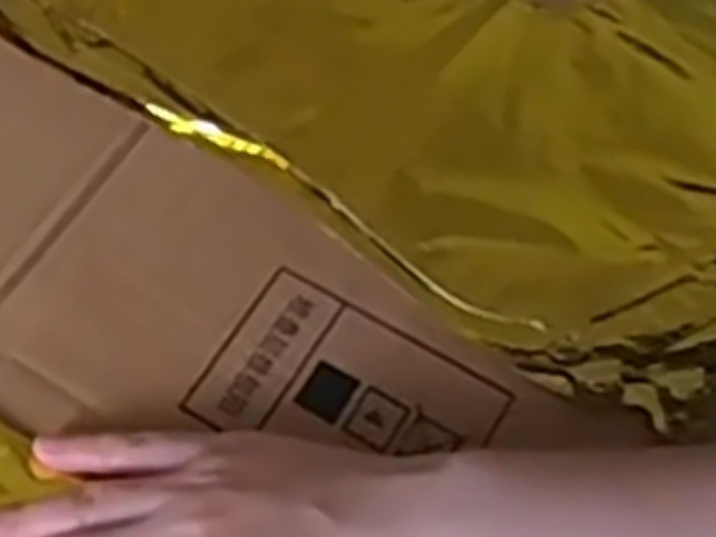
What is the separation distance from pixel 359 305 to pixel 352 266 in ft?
0.05

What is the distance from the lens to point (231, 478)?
44.1 centimetres

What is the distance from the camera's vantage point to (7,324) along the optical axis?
49.3cm

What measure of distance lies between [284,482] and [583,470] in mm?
87

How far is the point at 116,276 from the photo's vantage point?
1.661 ft

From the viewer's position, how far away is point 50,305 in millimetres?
499

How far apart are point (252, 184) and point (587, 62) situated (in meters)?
0.15

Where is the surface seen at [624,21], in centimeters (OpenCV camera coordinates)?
(10.7, -10.1, 60.2)

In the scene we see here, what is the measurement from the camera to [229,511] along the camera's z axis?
0.43 meters

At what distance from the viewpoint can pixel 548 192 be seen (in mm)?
549

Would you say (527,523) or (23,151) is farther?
(23,151)

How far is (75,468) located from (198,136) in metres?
0.14

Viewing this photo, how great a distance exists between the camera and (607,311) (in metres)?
0.53

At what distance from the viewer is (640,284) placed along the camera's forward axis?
0.53 m

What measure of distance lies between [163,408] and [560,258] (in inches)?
6.00

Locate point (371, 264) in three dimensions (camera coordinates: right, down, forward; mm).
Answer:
(4, -2, 520)

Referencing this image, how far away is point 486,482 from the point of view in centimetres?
43.3

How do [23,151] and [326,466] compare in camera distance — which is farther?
[23,151]

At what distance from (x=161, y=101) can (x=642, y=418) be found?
20.7cm

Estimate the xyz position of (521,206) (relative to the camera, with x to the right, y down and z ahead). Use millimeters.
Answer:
(59, -23, 548)
